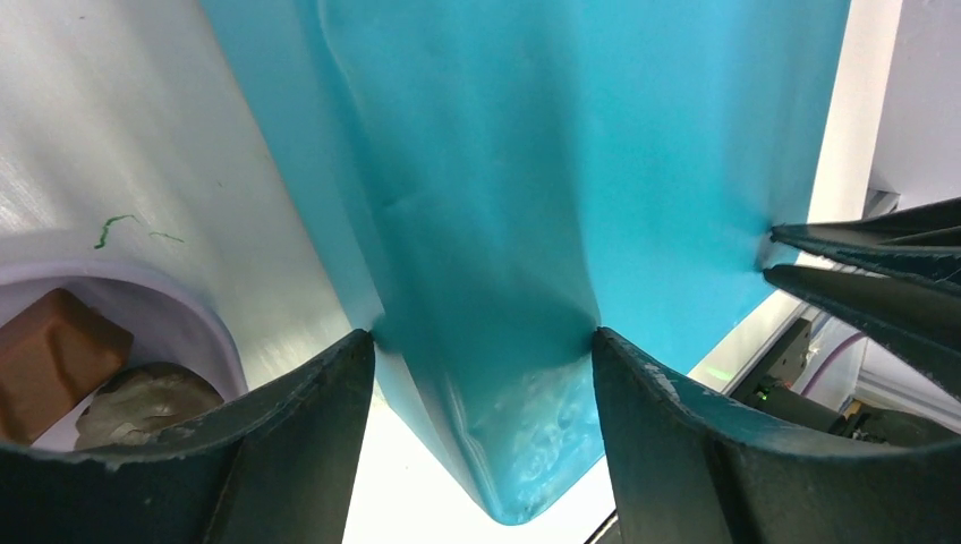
Is the claim 'the brown rectangular chocolate at pixel (x=51, y=357) is not on the left side of the photo' correct? -> No
With 12 o'clock as straight ahead, which is closer to the direction of the brown rectangular chocolate at pixel (x=51, y=357) for a viewer at the camera looking where it looks: 3 o'clock or 9 o'clock? -> 9 o'clock
